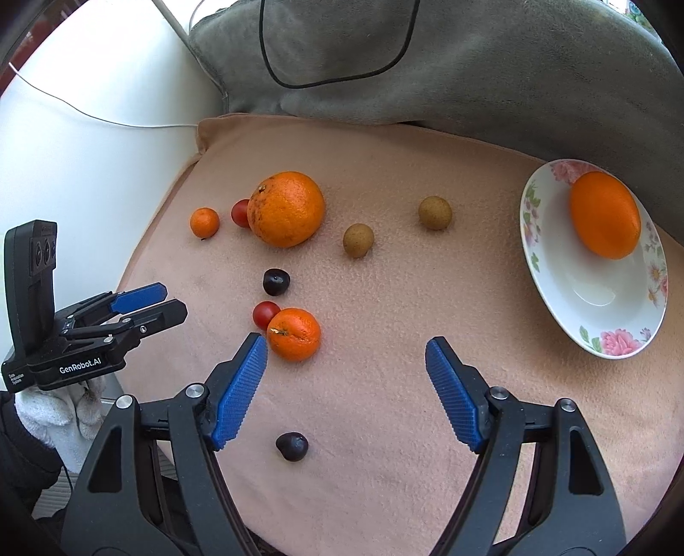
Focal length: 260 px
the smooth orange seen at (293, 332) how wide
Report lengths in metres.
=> 0.039 m
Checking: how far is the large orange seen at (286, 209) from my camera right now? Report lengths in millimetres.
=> 204 mm
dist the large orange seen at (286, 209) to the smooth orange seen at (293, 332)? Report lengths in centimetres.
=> 9.7 cm
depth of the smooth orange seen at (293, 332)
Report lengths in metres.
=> 0.179 m
